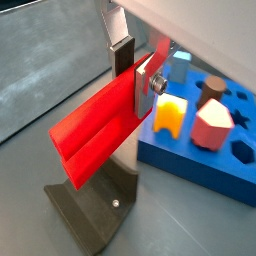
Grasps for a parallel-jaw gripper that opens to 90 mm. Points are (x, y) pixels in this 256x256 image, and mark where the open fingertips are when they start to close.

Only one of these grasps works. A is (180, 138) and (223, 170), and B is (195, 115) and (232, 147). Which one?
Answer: B

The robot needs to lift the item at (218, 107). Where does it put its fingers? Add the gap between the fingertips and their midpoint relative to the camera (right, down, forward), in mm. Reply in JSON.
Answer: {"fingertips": [[191, 119], [231, 144]], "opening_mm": 73, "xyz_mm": [153, 5, 279]}

